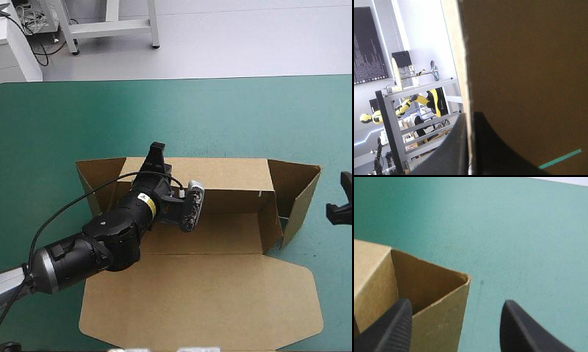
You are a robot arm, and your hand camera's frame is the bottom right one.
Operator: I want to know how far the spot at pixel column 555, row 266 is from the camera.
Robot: Approximately 55.0 cm.
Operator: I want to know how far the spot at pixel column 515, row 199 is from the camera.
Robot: Approximately 65.2 cm.
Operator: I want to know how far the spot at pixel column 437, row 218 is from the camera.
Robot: Approximately 58.6 cm.
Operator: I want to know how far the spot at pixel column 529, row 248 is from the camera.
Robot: Approximately 56.9 cm.
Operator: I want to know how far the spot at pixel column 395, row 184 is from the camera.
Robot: Approximately 63.8 cm.
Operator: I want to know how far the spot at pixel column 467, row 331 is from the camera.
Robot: Approximately 45.0 cm.
